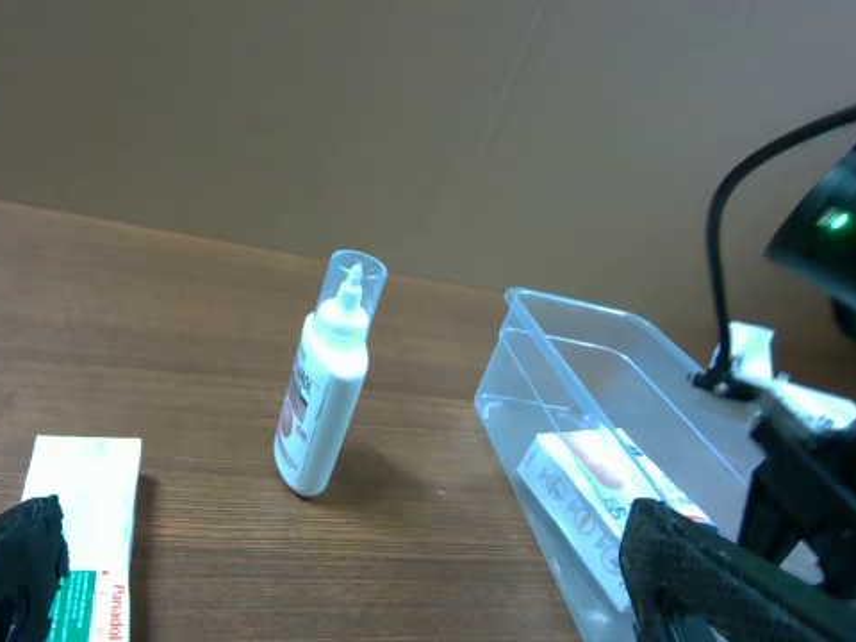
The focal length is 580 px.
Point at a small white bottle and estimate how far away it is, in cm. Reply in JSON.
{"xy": [332, 362], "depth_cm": 28.8}
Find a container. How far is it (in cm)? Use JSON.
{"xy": [592, 359], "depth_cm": 47.1}
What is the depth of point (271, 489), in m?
0.33
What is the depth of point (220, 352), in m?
0.43
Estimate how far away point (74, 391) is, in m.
0.35
